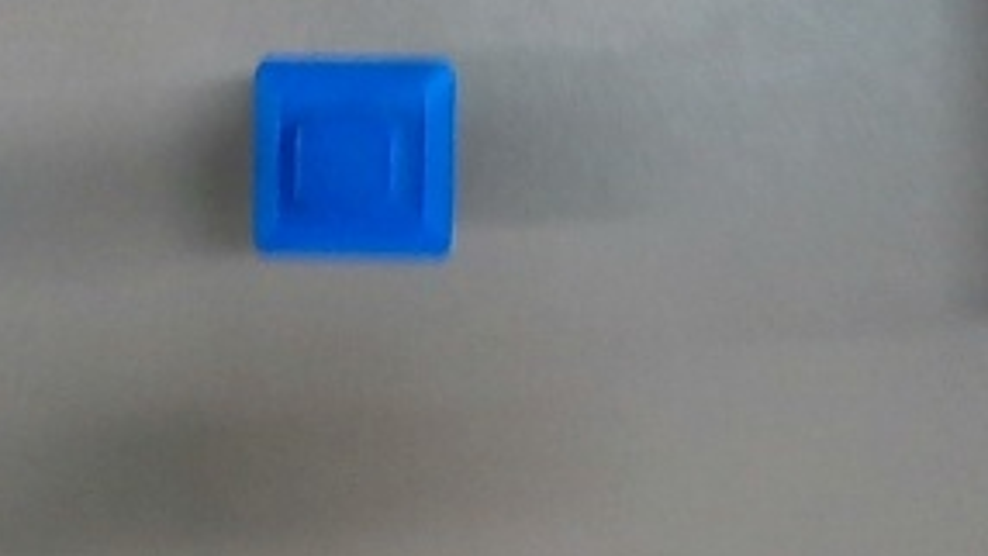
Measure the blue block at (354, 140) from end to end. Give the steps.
Real span ≈ 4.5 cm
Edge pixels: (354, 60), (354, 257)
Span in the image = 257 - 60 = 197 px
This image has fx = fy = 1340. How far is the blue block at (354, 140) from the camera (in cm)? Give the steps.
Depth = focal length · real span / span in the image = 1340 · 4.5 / 197 = 30.6 cm
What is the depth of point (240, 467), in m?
0.376
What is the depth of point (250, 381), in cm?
37.4
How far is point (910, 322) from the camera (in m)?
0.369
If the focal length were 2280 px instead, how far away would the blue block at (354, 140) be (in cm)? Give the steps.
Depth = focal length · real span / span in the image = 2280 · 4.5 / 197 = 52.1 cm
